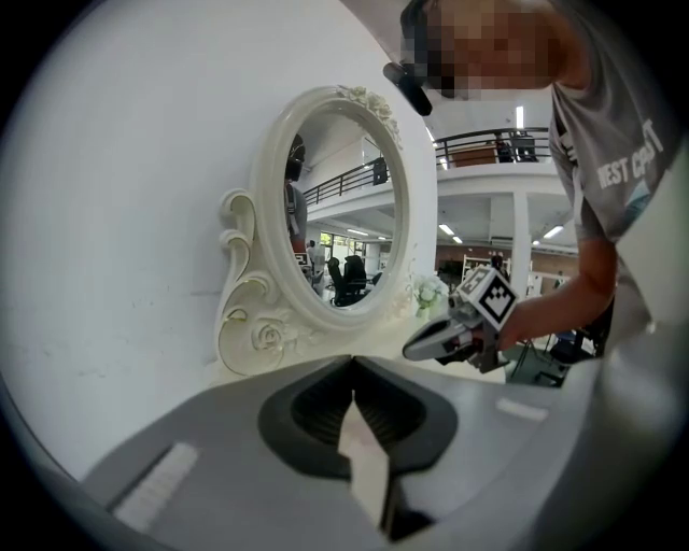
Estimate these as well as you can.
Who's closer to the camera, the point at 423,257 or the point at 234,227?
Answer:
The point at 234,227
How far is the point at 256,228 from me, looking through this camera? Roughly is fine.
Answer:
9 in
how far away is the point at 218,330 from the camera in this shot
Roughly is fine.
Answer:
8 in
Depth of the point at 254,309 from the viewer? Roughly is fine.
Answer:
10 in
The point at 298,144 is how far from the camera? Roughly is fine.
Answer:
10 in
